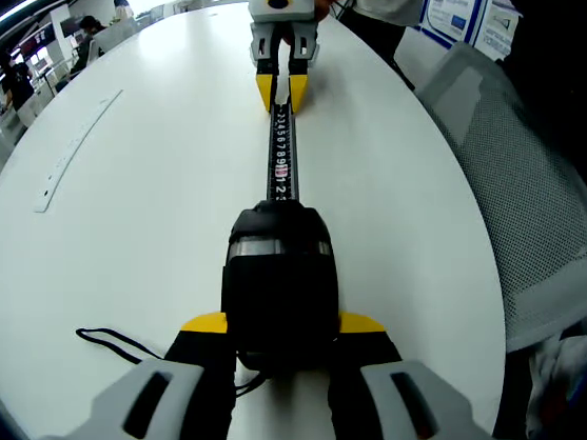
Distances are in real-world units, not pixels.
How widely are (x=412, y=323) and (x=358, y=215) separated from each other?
0.338 feet

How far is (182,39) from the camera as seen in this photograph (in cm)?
46.5

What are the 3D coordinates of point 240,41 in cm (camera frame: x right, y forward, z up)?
(-13.2, 41.0, 44.2)

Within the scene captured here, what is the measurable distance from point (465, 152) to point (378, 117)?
17.6cm

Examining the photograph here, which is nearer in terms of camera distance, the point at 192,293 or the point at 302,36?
the point at 192,293

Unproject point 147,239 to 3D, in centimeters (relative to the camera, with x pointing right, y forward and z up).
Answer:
(-12.6, 16.2, -1.8)

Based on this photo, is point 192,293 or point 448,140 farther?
point 448,140

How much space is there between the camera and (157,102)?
26.2 cm

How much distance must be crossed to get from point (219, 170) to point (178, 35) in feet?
2.53

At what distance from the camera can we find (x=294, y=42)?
8.14 inches

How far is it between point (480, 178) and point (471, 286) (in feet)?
0.61

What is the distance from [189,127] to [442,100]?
1.358 ft

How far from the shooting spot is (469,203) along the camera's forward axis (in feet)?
0.66

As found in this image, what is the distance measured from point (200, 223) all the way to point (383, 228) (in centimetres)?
15.4

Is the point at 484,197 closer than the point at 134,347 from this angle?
No

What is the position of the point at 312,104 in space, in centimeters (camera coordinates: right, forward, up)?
(2.5, 26.2, 15.0)

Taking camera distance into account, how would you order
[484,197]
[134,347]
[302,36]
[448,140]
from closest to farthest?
1. [134,347]
2. [302,36]
3. [484,197]
4. [448,140]

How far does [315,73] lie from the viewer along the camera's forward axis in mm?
314

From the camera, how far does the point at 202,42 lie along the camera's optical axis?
42.1cm

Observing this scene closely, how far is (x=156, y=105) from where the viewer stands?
0.26 m

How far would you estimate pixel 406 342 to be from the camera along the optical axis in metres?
0.14

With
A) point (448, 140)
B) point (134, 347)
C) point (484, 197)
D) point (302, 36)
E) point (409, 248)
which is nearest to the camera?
point (134, 347)

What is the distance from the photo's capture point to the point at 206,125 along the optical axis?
0.23 metres
